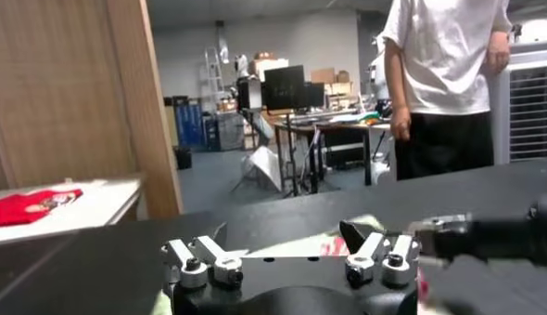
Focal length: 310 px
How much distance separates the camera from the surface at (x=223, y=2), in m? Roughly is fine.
about 6.4 meters
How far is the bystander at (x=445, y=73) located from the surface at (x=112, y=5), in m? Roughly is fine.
about 1.3 meters
